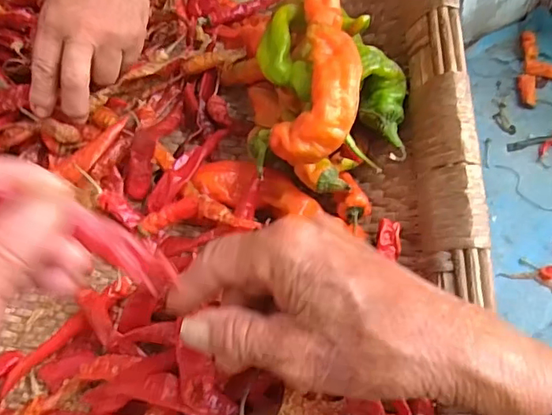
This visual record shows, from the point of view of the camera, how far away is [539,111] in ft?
2.910

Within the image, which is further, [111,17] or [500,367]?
[111,17]

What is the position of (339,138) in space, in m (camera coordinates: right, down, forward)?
(0.038, -0.041, 0.309)

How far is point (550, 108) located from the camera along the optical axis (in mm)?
891

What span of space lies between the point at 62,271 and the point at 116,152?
18.8cm

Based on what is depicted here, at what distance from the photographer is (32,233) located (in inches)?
8.43

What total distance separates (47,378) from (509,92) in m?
0.861

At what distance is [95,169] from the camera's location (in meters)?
0.390

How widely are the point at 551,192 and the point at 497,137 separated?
0.414 ft

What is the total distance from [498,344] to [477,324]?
0.010 meters

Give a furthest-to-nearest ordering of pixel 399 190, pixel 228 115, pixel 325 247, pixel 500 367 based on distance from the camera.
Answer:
pixel 228 115
pixel 399 190
pixel 325 247
pixel 500 367

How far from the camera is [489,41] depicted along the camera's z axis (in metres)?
0.963

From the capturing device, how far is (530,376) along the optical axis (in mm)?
182

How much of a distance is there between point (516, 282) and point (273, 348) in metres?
0.652

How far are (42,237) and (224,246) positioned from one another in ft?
0.240

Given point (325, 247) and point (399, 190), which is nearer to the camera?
point (325, 247)

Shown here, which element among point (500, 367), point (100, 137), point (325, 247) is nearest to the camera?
point (500, 367)

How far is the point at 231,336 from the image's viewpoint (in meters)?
0.217

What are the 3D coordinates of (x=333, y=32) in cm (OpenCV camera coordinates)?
(3.6, -11.1, 32.7)

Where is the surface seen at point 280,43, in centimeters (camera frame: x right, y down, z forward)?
(0.3, -11.1, 34.9)

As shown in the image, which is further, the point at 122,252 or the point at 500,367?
the point at 122,252

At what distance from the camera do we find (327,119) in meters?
0.303

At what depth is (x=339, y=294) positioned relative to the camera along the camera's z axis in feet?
0.642
